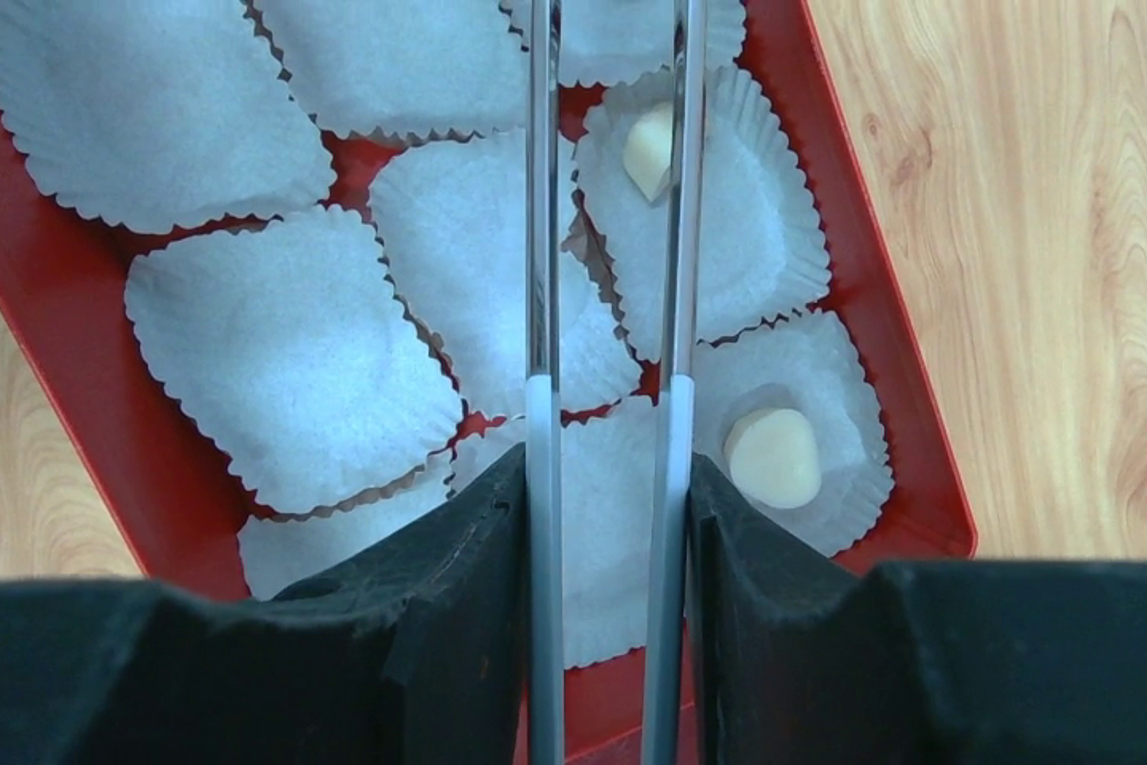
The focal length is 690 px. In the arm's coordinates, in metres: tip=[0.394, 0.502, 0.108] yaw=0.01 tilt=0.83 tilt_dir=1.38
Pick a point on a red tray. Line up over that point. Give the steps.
Red tray: at (51, 258)
Where the gripper would land: (578, 423)
Offset right in the image ≈ -0.135 m
Offset up in the image ≈ 0.048 m
Image right, in the arm's axes = (cos(yaw), sin(yaw)) = (cos(0.01), sin(0.01)) = (1.000, 0.010)
Image up, in the arm's axes = (-sin(yaw), cos(yaw)) = (-0.010, 1.000)
Move = offset right × image right + offset up × image up = -0.135 × (1.000, 0.010) + 0.048 × (-0.010, 1.000) = (-0.135, 0.047) m
Target = tip + move = (0.394, 0.502) + (-0.135, 0.047) = (0.259, 0.549) m
Length of the move = √((-0.135)² + 0.047²) = 0.143 m
Lined up to begin with (within 0.02 m)? 0.143 ≥ 0.02, so no
